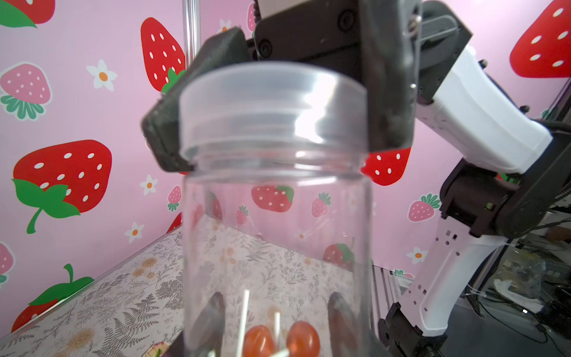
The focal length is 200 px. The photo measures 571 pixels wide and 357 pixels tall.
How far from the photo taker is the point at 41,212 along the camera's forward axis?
41.1 centimetres

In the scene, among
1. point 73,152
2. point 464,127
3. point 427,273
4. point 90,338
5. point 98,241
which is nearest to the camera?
point 464,127

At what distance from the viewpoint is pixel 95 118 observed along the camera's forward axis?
1.577 feet

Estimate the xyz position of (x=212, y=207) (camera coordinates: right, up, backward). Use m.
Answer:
(-0.028, -0.011, -0.076)

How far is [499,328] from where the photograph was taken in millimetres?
534

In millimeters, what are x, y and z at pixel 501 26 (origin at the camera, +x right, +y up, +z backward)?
(470, 309, -466)

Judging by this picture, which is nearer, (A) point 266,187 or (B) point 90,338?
(A) point 266,187

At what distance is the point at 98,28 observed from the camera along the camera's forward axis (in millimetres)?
461

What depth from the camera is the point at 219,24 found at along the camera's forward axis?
2.173ft

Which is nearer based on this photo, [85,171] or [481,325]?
[85,171]

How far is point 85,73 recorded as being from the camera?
451 millimetres

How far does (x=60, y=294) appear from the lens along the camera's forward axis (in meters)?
0.462

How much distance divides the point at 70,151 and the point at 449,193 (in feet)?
2.499

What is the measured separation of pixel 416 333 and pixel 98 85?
2.746ft

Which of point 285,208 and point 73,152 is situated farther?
point 73,152

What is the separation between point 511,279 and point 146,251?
46.65 inches

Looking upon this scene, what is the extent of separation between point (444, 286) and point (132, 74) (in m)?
0.827

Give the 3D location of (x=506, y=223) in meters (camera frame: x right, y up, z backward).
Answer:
(0.277, -0.053, -0.259)

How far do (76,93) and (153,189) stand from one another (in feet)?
1.010

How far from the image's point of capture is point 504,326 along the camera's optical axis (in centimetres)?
54.0

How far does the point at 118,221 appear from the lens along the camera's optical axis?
0.567 m

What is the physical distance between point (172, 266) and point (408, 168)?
2.449ft

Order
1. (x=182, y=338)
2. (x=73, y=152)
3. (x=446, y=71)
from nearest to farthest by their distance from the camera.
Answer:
(x=182, y=338) → (x=446, y=71) → (x=73, y=152)
